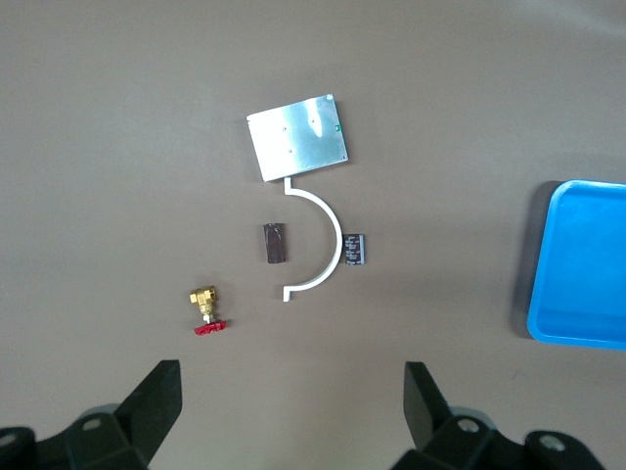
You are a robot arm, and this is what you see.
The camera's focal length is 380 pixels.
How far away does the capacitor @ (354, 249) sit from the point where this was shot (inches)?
23.7 inches, roughly.

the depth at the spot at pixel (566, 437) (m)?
Looks like 0.098 metres.

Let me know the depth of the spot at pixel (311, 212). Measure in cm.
Around 61.4 centimetres.

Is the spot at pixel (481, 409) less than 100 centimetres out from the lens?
yes

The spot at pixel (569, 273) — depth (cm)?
Roughly 62.1 centimetres from the viewpoint.

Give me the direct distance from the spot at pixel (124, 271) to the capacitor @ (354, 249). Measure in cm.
I get 38.5 centimetres.

